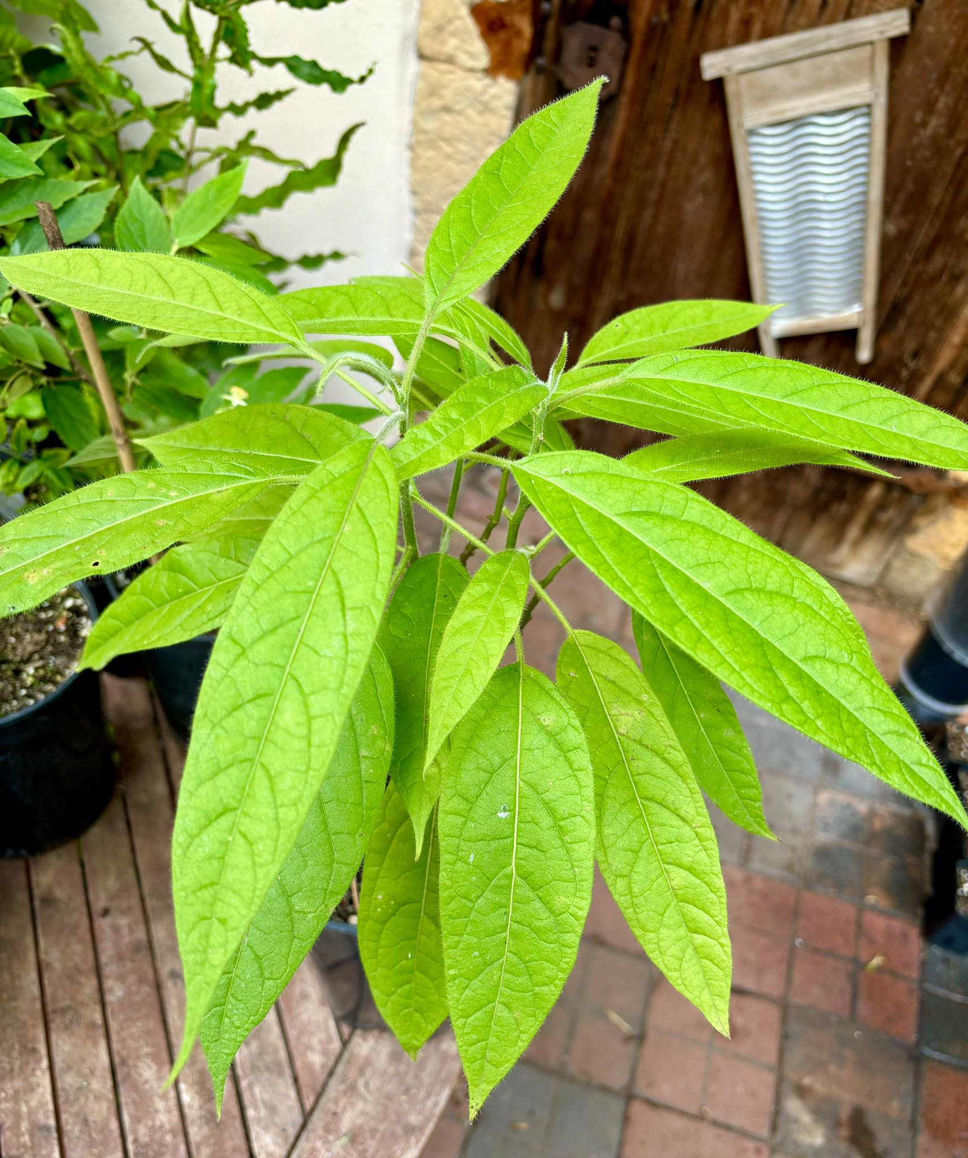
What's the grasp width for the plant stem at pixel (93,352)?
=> 0.01 m or so.
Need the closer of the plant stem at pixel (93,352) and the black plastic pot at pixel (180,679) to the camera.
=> It looks like the plant stem is nearer.
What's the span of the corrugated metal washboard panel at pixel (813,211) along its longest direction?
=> About 0.24 m.
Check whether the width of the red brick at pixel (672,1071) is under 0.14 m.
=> Yes
